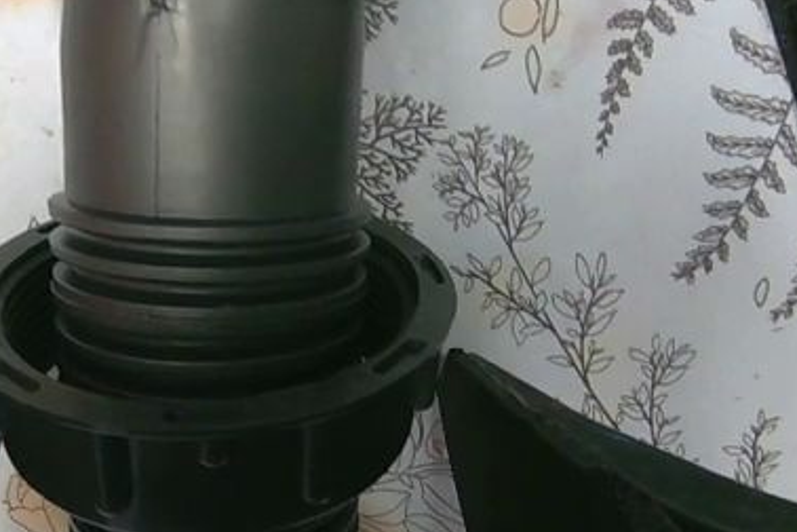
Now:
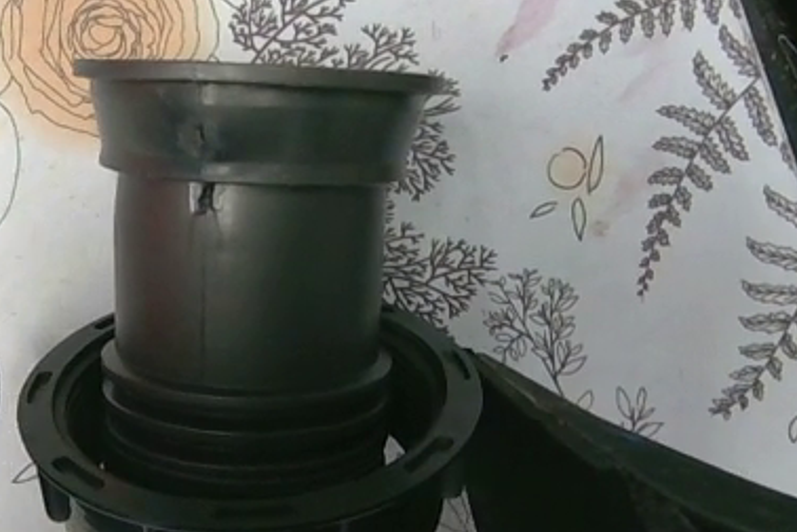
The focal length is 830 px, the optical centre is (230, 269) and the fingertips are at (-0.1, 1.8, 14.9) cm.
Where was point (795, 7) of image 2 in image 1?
out of view
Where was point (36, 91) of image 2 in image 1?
out of view
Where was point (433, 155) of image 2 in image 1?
[375, 1]
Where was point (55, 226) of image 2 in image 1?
out of view
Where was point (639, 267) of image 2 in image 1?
[598, 121]
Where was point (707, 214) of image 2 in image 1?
[670, 60]
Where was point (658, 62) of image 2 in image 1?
out of view
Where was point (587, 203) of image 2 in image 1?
[542, 52]
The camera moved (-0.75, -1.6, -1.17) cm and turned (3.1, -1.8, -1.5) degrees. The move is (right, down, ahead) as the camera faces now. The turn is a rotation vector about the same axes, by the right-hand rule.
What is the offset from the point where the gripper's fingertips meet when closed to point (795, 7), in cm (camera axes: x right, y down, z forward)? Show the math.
In image 1: out of view, so can't triangulate
Depth by eye ~ 14.7 cm
Right of the camera ~ 10.2 cm
Down from the camera ~ -4.7 cm
From the fingertips = (right, down, depth) - fingertips = (10.2, -4.7, 14.7) - (-0.1, 1.8, 14.9) = (10.3, -6.5, -0.2) cm
If I closed now, would that point be between the fingertips? no
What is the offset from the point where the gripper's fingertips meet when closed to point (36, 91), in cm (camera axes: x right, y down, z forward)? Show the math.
In image 1: out of view, so can't triangulate
Depth by eye ~ 15.7 cm
Right of the camera = (x - centre x) * depth / focal length = (36 - 230) * 15.7 / 830 = -3.7 cm
Down from the camera = (y - centre y) * depth / focal length = (91 - 269) * 15.7 / 830 = -3.4 cm
From the fingertips = (right, down, depth) - fingertips = (-3.7, -3.4, 15.7) - (-0.1, 1.8, 14.9) = (-3.6, -5.2, 0.8) cm
If I closed now, would that point be between the fingertips? no
